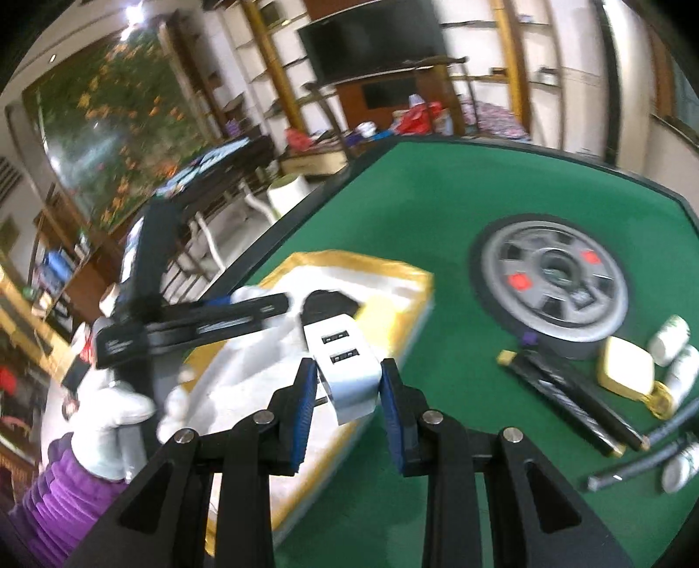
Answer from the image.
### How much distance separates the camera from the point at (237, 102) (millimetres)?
2471

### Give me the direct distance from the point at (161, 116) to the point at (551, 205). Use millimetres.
3401

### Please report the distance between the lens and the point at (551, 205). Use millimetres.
312

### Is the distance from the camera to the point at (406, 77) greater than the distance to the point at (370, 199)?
Yes.

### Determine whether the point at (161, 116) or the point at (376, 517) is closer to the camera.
point at (376, 517)

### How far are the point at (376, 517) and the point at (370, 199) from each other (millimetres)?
446

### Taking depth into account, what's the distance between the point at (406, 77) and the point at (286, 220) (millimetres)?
2039

